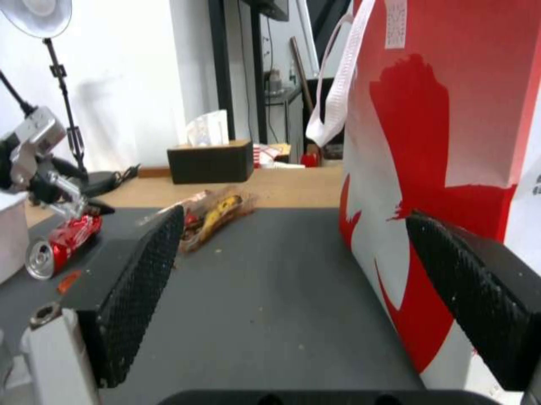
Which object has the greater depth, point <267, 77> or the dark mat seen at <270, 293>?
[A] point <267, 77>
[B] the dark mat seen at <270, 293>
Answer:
A
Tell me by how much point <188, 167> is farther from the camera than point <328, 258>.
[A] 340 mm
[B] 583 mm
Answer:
A
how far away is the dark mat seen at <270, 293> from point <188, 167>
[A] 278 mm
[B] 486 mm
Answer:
B
